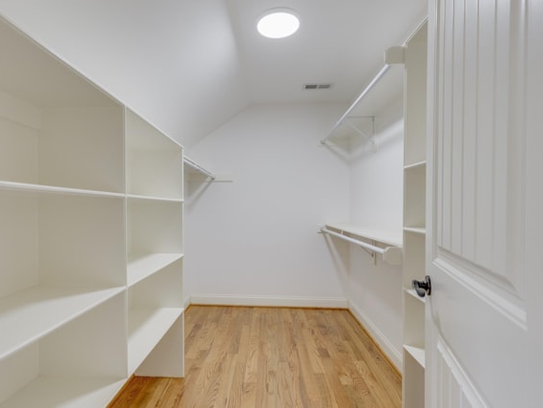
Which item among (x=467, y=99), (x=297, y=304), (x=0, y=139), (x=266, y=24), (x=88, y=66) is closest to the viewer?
(x=467, y=99)

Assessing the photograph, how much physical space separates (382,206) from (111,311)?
2.05 meters

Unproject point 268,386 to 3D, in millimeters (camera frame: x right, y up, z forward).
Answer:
(-23, -1187, 1716)

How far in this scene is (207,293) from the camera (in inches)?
120

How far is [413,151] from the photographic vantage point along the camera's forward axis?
4.28 ft

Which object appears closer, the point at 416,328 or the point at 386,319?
the point at 416,328

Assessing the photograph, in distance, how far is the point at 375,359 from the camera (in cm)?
205

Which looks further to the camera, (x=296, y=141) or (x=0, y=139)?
(x=296, y=141)

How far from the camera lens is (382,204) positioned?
7.44 feet

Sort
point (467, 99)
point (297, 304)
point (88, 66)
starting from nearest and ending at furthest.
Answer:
1. point (467, 99)
2. point (88, 66)
3. point (297, 304)

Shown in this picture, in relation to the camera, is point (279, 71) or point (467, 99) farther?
point (279, 71)

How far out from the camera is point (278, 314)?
2.83 m

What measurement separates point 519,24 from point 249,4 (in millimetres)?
1478

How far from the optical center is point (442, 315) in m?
0.72

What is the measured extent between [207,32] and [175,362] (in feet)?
7.03

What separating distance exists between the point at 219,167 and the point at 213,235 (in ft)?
2.59

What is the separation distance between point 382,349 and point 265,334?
0.97m

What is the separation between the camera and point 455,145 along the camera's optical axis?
0.66 metres

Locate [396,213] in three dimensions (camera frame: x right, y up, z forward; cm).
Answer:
(94, -7, 203)

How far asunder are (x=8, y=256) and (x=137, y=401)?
48.1 inches

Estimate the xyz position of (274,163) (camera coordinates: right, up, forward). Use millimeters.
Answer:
(26, 464, 3044)

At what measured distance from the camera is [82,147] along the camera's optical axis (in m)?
1.02

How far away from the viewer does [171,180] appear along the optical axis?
1.73 metres
